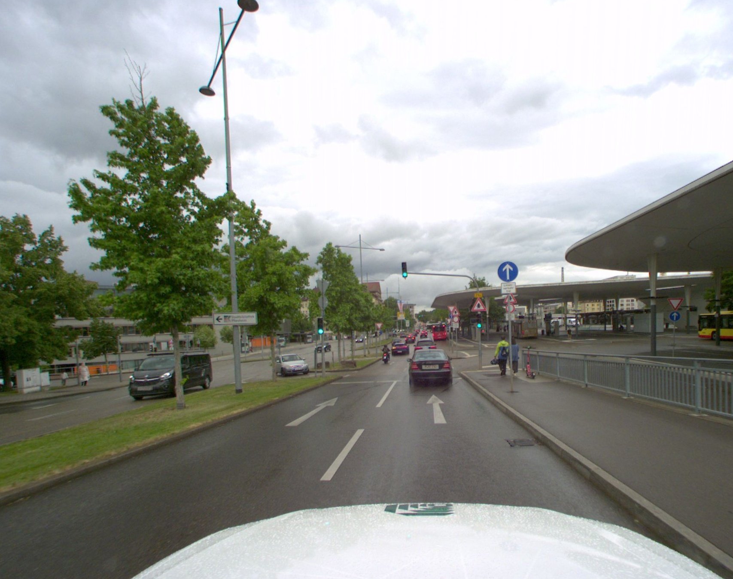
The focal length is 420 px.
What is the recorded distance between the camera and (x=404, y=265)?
75.3 feet

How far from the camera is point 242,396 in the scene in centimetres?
1380

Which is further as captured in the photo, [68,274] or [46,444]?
[68,274]

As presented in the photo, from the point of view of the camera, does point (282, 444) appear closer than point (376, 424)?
Yes

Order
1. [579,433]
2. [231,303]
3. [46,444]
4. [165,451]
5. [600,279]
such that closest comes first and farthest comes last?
1. [579,433]
2. [165,451]
3. [46,444]
4. [231,303]
5. [600,279]

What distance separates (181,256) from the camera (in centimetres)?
1091

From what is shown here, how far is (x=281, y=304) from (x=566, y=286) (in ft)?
155

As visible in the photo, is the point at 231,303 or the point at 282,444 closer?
the point at 282,444

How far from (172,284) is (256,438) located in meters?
5.48

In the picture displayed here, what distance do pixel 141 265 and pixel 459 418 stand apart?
776 centimetres

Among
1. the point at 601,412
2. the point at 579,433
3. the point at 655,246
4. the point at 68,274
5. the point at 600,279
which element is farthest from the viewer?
the point at 600,279

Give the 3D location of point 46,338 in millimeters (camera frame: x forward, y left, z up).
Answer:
(29217, 20371, -3369)

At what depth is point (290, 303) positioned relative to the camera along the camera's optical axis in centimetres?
1824

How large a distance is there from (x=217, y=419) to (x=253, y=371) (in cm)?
2734

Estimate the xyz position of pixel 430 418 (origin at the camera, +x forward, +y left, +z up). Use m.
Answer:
(8.44, -1.36, -2.69)

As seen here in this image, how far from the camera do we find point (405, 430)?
7.32 meters

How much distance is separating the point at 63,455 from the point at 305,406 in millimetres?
5621

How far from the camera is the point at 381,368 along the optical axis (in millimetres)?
27551

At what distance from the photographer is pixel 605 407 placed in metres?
7.67

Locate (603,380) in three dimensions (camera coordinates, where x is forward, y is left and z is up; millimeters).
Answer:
(10274, -6364, -2374)

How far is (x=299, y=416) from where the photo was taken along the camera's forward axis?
961 centimetres

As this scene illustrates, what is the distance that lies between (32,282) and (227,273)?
17.1m

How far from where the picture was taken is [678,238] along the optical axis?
20.4m
